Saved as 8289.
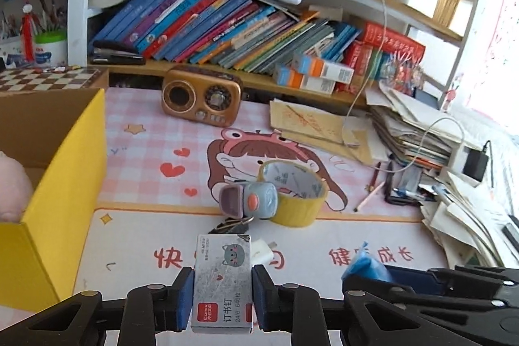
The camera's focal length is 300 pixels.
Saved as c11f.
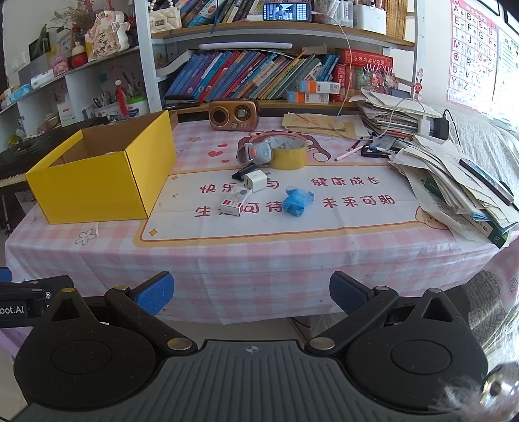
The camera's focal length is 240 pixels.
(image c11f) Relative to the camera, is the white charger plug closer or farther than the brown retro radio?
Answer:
closer
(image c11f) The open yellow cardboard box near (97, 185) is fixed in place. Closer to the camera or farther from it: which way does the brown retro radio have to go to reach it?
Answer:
closer
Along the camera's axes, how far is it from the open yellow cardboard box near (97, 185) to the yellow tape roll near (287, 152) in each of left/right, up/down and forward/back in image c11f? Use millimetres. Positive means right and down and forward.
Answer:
294, -71, 123
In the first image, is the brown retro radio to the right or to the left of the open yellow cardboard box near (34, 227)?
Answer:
right
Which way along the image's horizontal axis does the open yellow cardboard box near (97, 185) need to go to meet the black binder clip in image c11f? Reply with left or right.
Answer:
right
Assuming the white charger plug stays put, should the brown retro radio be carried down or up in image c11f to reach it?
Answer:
down
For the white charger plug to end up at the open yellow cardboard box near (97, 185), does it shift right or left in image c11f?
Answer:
left
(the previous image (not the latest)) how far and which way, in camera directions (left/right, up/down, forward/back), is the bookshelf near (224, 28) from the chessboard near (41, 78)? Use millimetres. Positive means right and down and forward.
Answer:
360, -146, 125
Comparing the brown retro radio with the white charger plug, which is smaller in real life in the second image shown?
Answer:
white charger plug
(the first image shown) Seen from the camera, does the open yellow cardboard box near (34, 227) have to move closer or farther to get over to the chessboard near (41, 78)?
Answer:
farther
